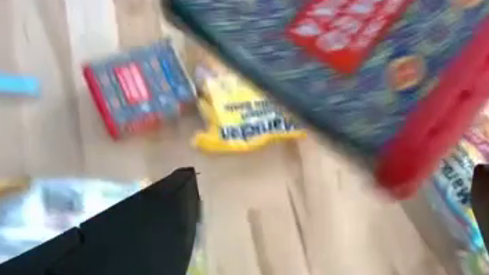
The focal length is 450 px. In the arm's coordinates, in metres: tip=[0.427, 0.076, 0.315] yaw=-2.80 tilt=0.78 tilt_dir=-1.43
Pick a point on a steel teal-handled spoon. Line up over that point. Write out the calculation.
Steel teal-handled spoon: at (13, 84)
Spot straight below the gripper: (347, 193)
Offset right in the image ≈ -0.221 m
Offset up in the image ≈ 0.159 m
Image right, in the arm's axes = (cos(yaw), sin(yaw)) = (cos(-2.80), sin(-2.80)) = (-0.942, -0.335)
Image up, in the arm's axes = (-sin(yaw), cos(yaw)) = (0.335, -0.942)
Move = offset right × image right + offset up × image up = -0.221 × (-0.942, -0.335) + 0.159 × (0.335, -0.942) = (0.261, -0.076) m
Goal = tip + move = (0.427, 0.076) + (0.261, -0.076) = (0.688, 0.000) m
Length of the move = √(0.261² + (-0.076)²) = 0.272 m
Lined up already (within 0.02 m)? 0.272 ≥ 0.02, so no
